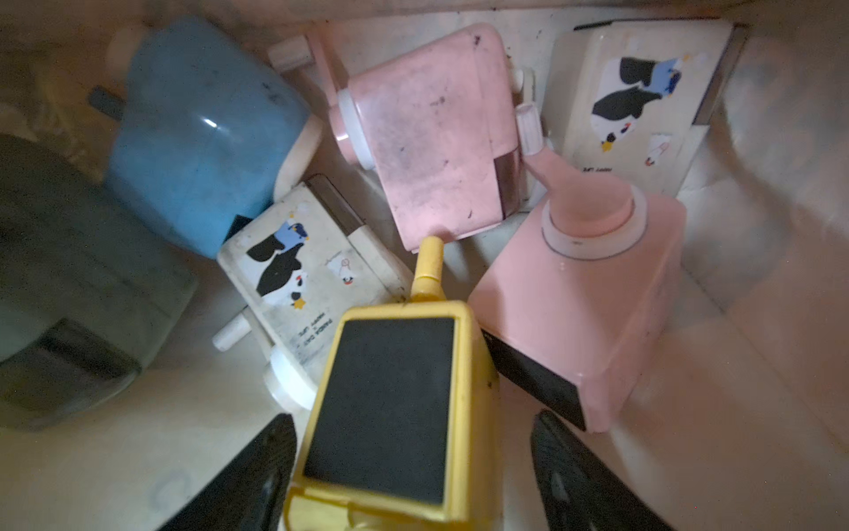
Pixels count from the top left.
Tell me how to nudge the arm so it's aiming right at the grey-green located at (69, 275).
Adjust 116 mm left and 39 mm up.
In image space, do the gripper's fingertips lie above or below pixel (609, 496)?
In the 2D image, the gripper's fingertips are above pixel (609, 496).
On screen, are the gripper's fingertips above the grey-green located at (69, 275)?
No.
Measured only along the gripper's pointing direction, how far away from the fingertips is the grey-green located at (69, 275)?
I'd say 22 mm.
